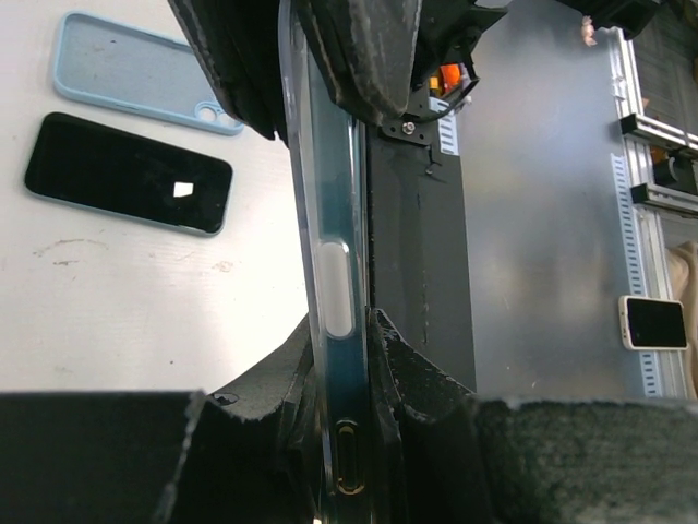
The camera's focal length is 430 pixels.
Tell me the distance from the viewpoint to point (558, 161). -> Maybe 61.5 cm.
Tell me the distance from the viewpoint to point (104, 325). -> Maybe 32.4 cm.
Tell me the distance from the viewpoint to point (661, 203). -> Maybe 68.9 cm.
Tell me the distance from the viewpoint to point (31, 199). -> Maybe 31.4 cm.
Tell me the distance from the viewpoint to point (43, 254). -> Maybe 31.3 cm.
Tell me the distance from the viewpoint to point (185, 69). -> Maybe 37.8 cm.
